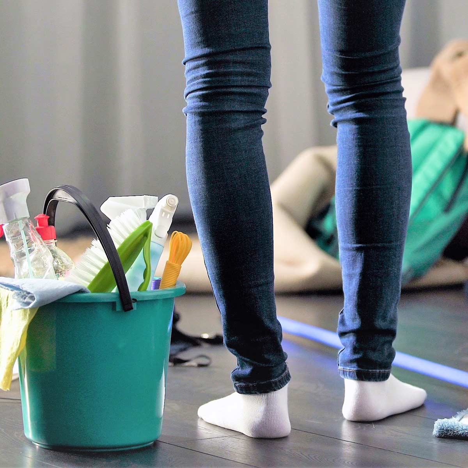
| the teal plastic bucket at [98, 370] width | 0.23 m. |
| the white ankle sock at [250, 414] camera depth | 1.50 m. |
